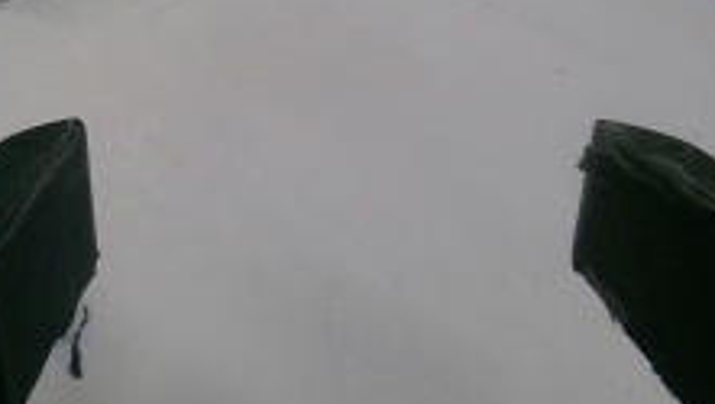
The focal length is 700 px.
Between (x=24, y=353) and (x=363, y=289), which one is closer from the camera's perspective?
(x=24, y=353)

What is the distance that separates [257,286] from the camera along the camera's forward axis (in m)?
0.166

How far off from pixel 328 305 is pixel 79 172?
8.7 centimetres

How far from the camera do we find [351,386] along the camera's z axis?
15.6cm

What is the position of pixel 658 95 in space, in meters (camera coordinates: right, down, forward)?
(0.124, -0.045, 0.305)

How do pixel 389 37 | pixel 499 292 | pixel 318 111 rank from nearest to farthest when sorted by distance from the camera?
1. pixel 499 292
2. pixel 318 111
3. pixel 389 37

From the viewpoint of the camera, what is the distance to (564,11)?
0.338 metres

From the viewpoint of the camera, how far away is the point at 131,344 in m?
0.144

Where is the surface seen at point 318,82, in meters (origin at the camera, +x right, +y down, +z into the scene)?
(-0.013, -0.040, 0.233)

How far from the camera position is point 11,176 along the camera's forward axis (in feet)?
0.260

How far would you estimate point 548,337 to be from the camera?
186 mm

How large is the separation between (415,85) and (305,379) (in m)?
0.129

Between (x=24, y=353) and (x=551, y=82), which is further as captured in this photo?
(x=551, y=82)

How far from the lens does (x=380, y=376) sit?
0.527 ft

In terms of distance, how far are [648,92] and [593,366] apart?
160mm

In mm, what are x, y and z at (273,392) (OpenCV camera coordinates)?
(-18, 40, 149)

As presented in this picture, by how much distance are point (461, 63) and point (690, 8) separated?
18.7 cm

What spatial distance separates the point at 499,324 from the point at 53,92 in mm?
135

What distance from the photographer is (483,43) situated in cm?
28.8

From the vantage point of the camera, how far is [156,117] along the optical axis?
7.65 inches

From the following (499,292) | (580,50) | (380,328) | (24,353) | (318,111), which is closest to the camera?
(24,353)

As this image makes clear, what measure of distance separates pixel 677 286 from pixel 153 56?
0.171 metres
